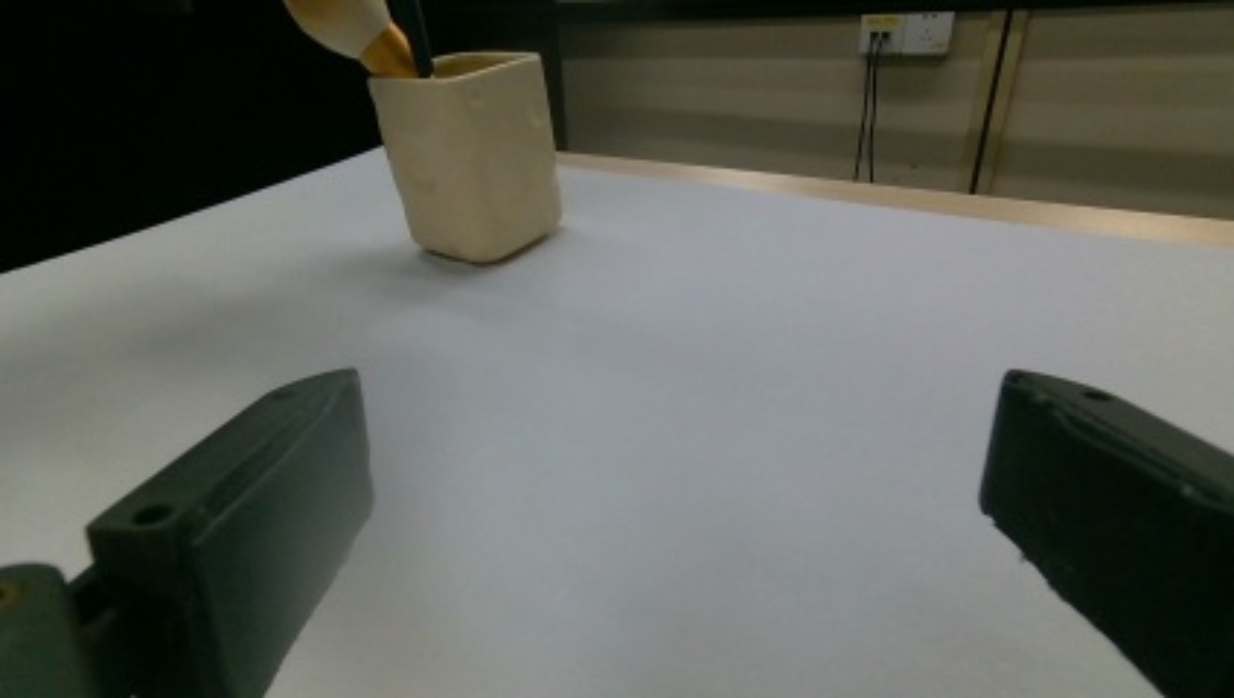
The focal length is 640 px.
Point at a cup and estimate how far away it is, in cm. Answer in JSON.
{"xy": [464, 120], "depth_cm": 33.4}
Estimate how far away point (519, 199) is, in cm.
37.6
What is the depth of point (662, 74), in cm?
154.6
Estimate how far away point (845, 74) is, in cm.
135.3
